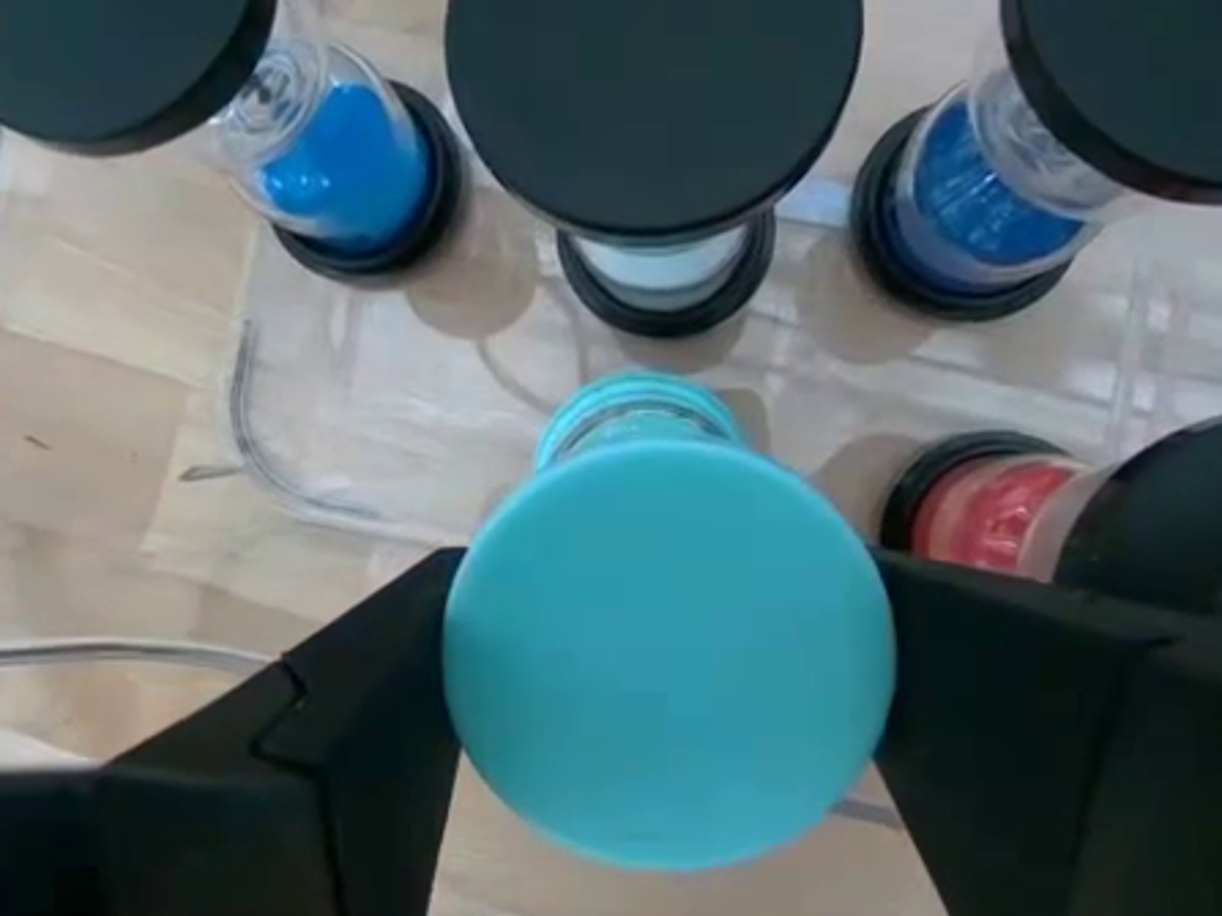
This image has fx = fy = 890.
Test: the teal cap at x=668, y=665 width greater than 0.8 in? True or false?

True.

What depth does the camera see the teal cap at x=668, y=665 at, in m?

0.084 m.

